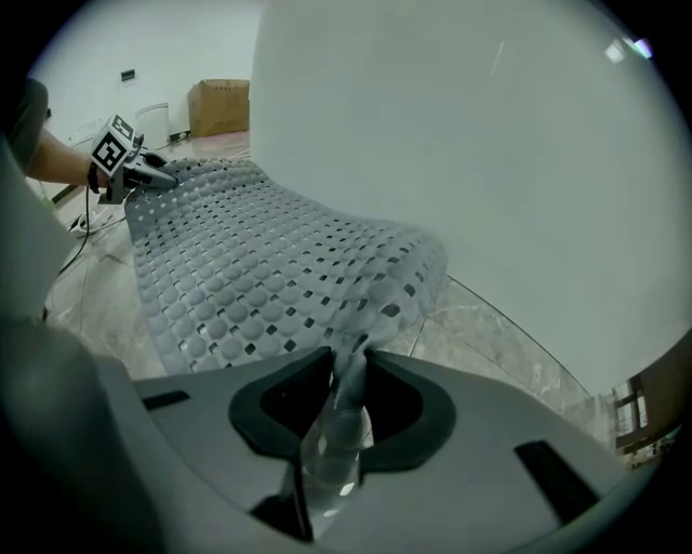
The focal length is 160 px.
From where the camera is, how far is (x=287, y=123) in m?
0.283

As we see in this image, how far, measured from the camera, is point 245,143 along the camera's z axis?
31.43 inches

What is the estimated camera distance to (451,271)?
0.916 feet
